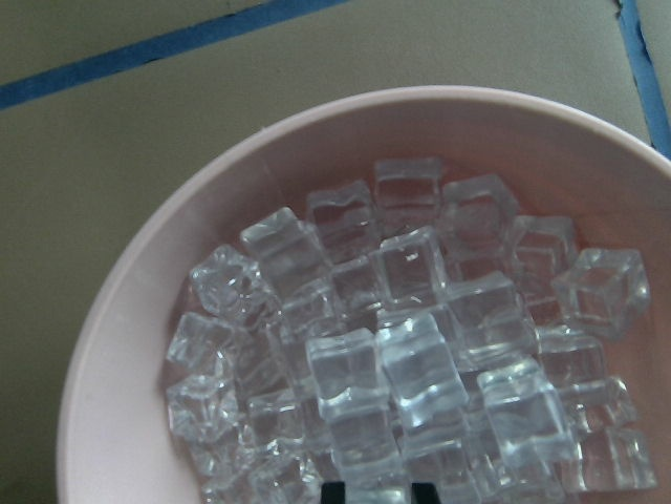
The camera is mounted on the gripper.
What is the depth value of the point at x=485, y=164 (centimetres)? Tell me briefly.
From the lens, the point at x=485, y=164 is about 16.2 centimetres away.
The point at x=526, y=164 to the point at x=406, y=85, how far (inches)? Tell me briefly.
The distance separating the point at x=526, y=164 and the point at x=406, y=85 is roughly 3.4 inches.
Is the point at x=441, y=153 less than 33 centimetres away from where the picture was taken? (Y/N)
Y
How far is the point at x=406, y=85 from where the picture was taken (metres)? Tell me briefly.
The depth of the point at x=406, y=85 is 0.221 metres.
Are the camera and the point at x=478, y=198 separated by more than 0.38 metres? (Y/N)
N
